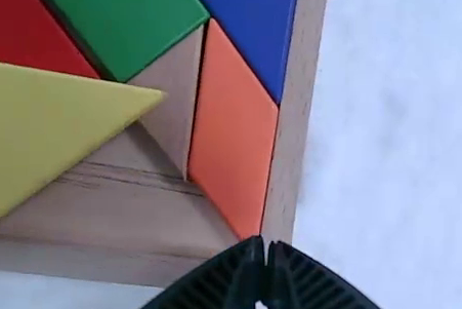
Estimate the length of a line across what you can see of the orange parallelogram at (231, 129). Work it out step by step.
Real span ≈ 2.8 cm
Endpoints: (194, 124), (275, 136)
Span in the image = √((275 − 194)² + (136 − 124)²) = 82 px
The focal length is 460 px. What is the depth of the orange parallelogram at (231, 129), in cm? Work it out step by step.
Depth = focal length × real span ÷ span in the image = 460 × 2.8 ÷ 82 = 15.7 cm
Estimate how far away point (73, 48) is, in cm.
15.0
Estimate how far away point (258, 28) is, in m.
0.15
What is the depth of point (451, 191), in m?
0.17
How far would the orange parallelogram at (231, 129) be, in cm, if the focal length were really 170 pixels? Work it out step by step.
Depth = focal length × real span ÷ span in the image = 170 × 2.8 ÷ 82 = 5.8 cm
